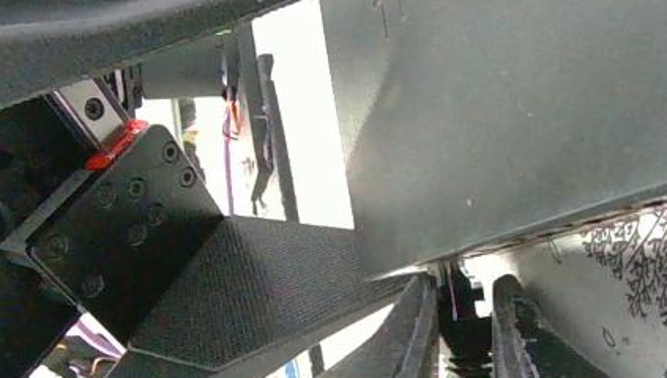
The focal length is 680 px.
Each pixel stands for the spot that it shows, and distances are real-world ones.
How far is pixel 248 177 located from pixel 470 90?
390 millimetres

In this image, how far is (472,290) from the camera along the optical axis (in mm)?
141

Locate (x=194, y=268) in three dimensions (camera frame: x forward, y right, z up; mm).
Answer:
(213, -39, -24)

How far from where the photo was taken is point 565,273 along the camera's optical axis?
125 mm

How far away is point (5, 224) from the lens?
0.595 feet

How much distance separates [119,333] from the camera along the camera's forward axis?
0.647ft

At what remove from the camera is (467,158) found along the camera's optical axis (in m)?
0.11

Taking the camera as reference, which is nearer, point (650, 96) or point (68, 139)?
point (650, 96)

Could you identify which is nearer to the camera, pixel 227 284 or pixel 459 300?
pixel 459 300

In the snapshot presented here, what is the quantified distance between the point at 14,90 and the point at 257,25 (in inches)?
13.13

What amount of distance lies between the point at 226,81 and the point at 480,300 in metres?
0.36

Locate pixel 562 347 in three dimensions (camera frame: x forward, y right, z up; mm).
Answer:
(94, 33, -23)

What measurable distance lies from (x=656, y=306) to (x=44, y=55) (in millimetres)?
107

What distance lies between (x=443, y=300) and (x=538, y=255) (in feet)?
0.07

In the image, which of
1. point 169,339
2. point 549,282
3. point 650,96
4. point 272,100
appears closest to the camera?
point 650,96

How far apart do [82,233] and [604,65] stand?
5.84 inches

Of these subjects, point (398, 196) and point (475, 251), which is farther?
point (398, 196)

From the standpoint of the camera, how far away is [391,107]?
135 millimetres

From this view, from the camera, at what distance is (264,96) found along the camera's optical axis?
1.447 ft

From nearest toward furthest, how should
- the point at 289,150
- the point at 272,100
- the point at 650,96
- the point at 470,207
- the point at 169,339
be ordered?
1. the point at 650,96
2. the point at 470,207
3. the point at 169,339
4. the point at 289,150
5. the point at 272,100

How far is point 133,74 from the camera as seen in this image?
44.8 cm

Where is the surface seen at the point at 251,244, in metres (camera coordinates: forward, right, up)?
(0.210, -0.023, -0.017)

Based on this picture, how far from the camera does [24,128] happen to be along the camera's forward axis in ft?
0.61
